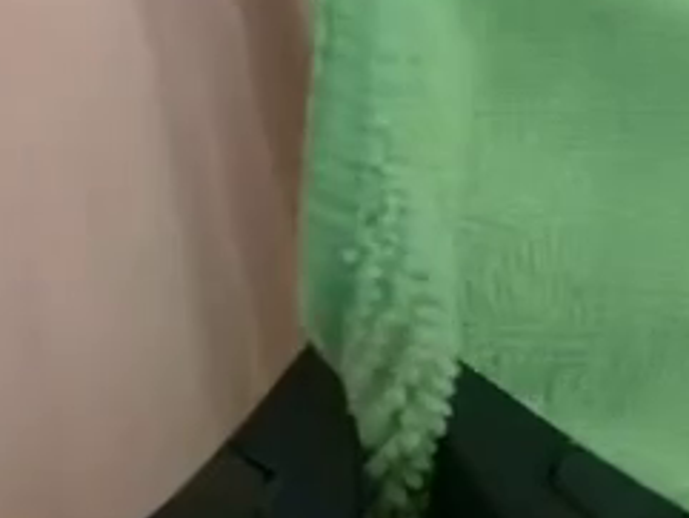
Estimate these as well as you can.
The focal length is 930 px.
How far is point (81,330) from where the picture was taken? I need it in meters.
Approx. 0.124 meters.
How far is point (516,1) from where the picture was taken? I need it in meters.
Approx. 0.140 meters.
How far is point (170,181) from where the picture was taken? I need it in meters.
Approx. 0.132 meters.
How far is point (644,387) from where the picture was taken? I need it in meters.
Approx. 0.133 meters.
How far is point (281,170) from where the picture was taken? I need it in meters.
Approx. 0.137 meters.
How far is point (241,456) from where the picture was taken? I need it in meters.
Approx. 0.073 meters.
